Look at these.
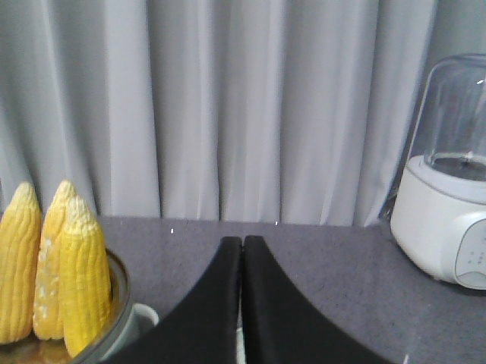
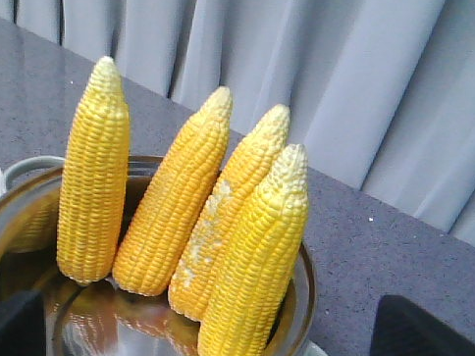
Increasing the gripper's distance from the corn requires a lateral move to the right.
